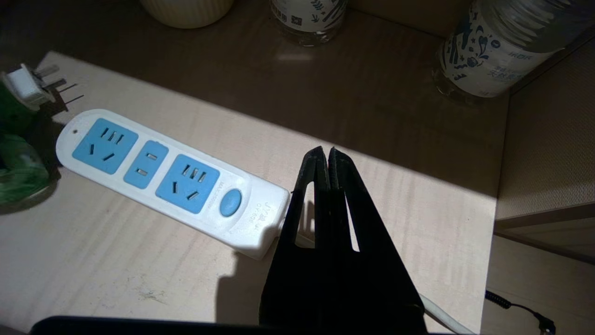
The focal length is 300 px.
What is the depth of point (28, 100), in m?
0.23
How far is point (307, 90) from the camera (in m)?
0.28
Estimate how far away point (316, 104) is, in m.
0.28
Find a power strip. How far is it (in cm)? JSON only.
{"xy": [224, 201], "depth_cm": 22.3}
